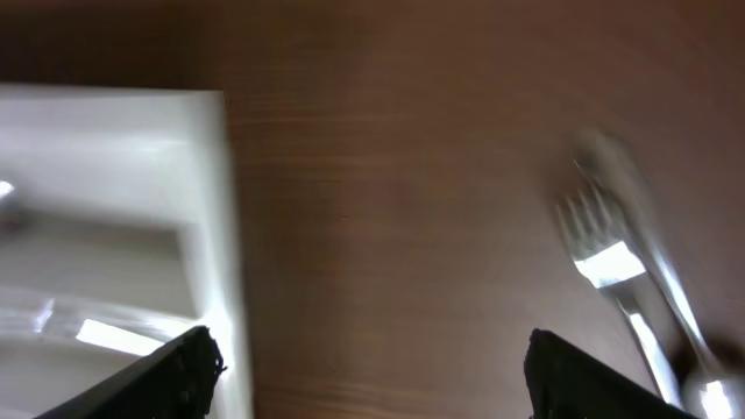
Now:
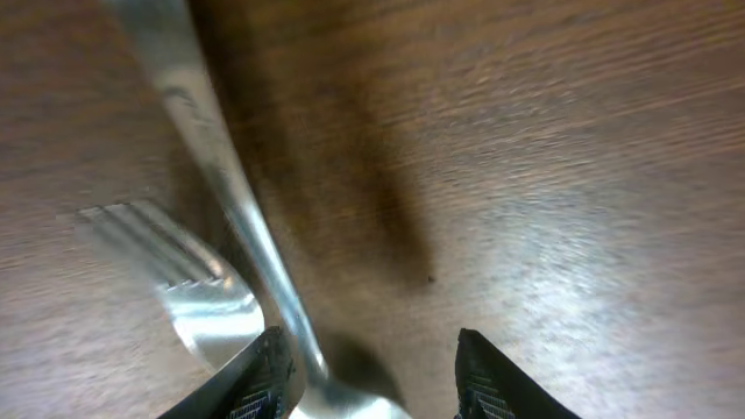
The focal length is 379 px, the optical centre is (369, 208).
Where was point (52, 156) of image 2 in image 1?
[579, 157]
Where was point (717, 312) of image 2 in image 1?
out of view
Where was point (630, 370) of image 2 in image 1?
out of view
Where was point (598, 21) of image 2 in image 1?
out of view
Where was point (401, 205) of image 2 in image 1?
out of view
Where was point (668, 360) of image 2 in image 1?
out of view
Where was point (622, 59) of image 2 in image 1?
out of view
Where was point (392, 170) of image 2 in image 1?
out of view
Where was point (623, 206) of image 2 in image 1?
out of view
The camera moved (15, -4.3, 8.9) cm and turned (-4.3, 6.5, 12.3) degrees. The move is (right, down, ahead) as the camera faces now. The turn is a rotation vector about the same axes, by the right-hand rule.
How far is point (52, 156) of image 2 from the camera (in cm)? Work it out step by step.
Match in image 1: (579, 157)
Lens distortion: small
Without the rotation = (579, 157) rotated by (4.3, -6.5, -12.3) degrees = (511, 94)
Parallax in x = 511 - 52 = 459 px
Pixels from centre = 511 - 369 = 142 px
Depth = (focal length * move right - pixels from centre * move ahead) / parallax = (379 * 15 - 142 * 8.9) / 459 = (5685 - 1263.8) / 459 = 4421.2 / 459 = 9.6 cm
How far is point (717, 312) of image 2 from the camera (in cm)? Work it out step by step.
Match in image 1: out of view, so can't triangulate
Depth ≈ 10.8 cm
